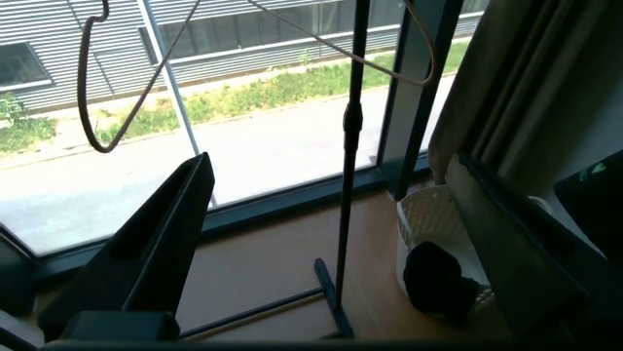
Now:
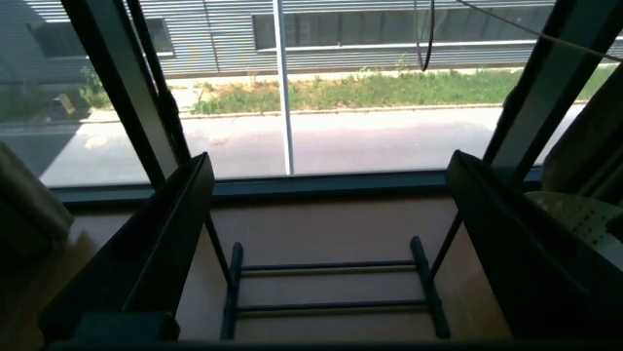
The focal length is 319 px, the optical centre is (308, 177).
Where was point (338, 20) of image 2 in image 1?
[233, 24]
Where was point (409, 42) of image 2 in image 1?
[307, 37]
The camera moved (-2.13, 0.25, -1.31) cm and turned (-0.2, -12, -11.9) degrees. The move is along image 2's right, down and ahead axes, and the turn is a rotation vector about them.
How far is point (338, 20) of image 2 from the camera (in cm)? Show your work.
Match in image 1: (233, 24)
Lens distortion: small
Without the rotation = (233, 24) rotated by (0.2, 12, 11.9) degrees = (333, 20)
Disparity in x = 333 − 338 = -5 px, too small to triangulate
Estimated depth ≈ 112.6 cm
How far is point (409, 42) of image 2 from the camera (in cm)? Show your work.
Match in image 1: (307, 37)
Lens distortion: small
Without the rotation = (307, 37) rotated by (0.2, 12, 11.9) degrees = (405, 41)
Disparity in x = 405 − 409 = -4 px, too small to triangulate
Estimated depth ≈ 119.3 cm
